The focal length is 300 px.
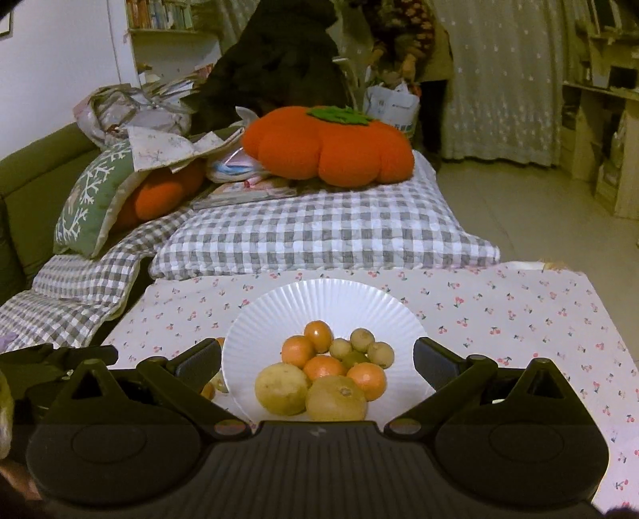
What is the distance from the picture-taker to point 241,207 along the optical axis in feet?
1.85

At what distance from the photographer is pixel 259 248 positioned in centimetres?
47.6

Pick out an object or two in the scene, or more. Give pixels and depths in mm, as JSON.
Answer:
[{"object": "white paper plate", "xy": [320, 288], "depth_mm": 365}]

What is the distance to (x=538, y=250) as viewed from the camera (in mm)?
988

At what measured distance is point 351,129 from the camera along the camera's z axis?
1.727 feet

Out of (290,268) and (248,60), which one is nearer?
(290,268)

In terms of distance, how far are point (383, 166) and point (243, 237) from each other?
285 millimetres

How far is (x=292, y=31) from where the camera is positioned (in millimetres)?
964

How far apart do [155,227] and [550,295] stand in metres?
0.77

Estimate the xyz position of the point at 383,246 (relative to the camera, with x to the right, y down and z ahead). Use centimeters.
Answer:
(9.8, -3.8, 43.4)

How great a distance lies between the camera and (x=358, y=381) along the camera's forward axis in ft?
0.82

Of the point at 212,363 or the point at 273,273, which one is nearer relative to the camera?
the point at 212,363

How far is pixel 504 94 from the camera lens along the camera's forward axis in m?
1.40

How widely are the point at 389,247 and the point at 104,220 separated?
1.878 feet

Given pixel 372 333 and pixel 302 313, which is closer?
pixel 372 333

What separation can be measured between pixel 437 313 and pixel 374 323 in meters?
0.09

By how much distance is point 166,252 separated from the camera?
508mm

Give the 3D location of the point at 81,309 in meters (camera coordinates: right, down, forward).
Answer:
(-0.430, 0.068, 0.413)
